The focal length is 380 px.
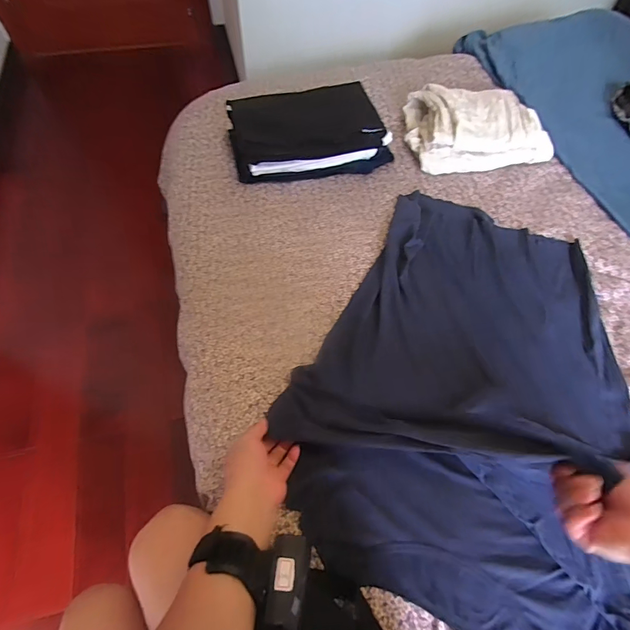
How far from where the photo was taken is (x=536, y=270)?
65.0 cm

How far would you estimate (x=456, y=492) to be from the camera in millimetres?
485

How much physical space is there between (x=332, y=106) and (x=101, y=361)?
94.0 cm

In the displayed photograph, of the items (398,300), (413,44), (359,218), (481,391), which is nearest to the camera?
(481,391)

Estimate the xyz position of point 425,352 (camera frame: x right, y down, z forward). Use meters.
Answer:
(0.165, 0.057, 0.569)

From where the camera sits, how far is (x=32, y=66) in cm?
163.0

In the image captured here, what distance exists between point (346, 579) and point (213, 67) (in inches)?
87.03

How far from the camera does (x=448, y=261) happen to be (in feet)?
2.160

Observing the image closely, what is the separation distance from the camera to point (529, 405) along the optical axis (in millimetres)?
527

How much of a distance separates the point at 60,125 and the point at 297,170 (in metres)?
1.619

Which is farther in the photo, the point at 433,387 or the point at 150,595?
the point at 433,387

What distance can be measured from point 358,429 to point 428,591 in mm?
203

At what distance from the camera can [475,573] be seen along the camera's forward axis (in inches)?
17.66

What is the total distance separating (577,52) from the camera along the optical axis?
913mm

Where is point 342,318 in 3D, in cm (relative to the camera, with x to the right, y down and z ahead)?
(4.3, 0.5, 60.4)

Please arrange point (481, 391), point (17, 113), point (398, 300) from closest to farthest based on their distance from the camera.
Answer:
point (481, 391) → point (398, 300) → point (17, 113)

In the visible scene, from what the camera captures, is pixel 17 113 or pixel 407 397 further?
pixel 17 113

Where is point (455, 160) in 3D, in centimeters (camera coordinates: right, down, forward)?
(28.0, -31.0, 75.9)

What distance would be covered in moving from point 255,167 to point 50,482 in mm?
927

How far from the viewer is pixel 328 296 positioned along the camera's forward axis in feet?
2.044

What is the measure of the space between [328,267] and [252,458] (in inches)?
13.78

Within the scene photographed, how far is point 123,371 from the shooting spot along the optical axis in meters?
1.131

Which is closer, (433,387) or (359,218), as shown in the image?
(433,387)
